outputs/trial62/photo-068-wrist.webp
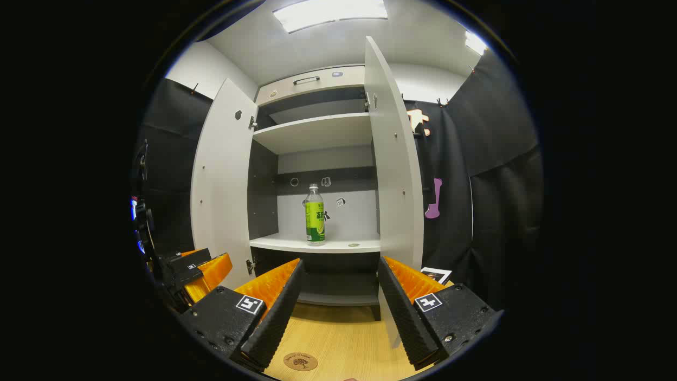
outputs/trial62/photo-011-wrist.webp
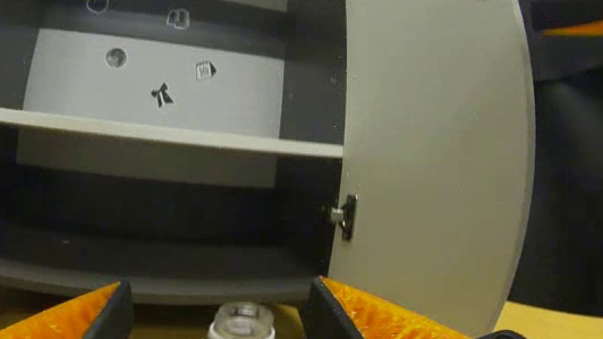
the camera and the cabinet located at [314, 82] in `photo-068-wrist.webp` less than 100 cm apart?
yes
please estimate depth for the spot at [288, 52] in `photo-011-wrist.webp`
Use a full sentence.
The estimated depth of the spot at [288, 52] in `photo-011-wrist.webp` from the camera is 66.6 cm.
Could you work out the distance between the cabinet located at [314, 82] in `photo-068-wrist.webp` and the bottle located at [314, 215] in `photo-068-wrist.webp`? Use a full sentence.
distance from the cabinet located at [314, 82] in `photo-068-wrist.webp` to the bottle located at [314, 215] in `photo-068-wrist.webp` is roughly 65.7 cm
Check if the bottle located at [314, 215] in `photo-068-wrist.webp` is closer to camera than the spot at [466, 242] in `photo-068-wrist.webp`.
yes
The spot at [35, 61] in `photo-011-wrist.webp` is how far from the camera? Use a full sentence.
In camera coordinates, the spot at [35, 61] in `photo-011-wrist.webp` has a depth of 48.2 cm.
